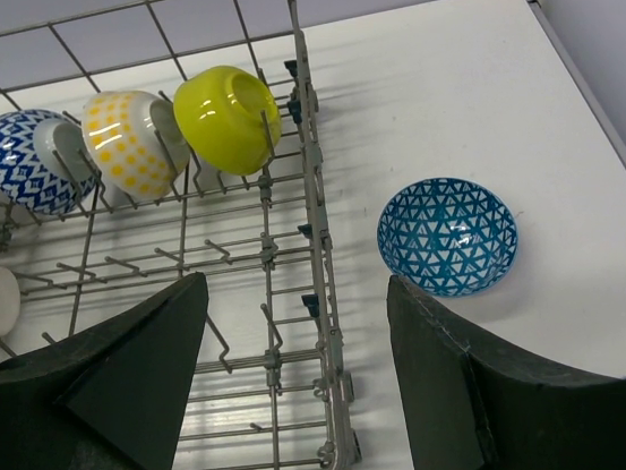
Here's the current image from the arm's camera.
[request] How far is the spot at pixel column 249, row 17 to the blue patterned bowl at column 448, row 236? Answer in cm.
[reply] 41.2 cm
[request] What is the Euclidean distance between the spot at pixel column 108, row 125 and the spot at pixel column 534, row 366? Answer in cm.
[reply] 42.5 cm
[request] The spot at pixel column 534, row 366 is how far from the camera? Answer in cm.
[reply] 7.5 cm
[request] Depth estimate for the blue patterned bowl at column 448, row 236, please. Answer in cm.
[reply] 42.5 cm
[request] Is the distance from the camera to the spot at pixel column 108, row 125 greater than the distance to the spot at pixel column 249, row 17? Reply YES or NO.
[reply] NO
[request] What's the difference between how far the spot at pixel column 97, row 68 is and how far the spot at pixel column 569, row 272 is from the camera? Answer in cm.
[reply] 23.7 cm
